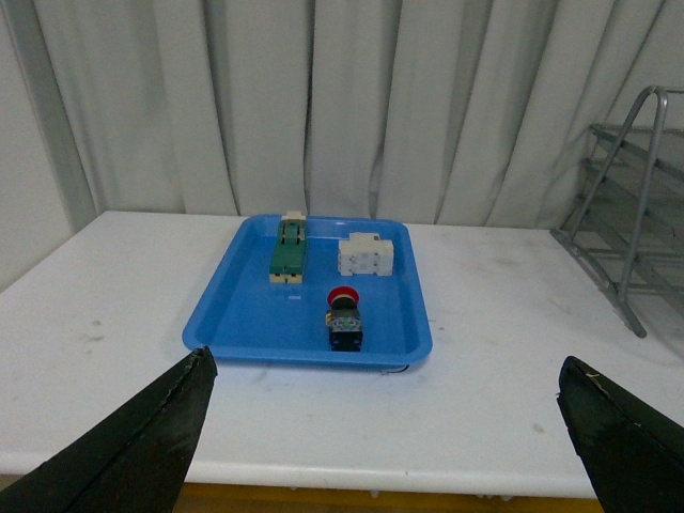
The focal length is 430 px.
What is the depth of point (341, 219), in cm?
70.0
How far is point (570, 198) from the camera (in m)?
0.714
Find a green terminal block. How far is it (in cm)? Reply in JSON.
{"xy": [290, 247], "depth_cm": 60.6}
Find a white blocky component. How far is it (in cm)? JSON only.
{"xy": [366, 257], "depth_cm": 59.5}
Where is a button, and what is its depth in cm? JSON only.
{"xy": [343, 316], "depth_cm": 47.2}
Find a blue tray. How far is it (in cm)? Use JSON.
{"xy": [235, 314], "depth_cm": 52.3}
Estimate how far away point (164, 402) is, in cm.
7.8
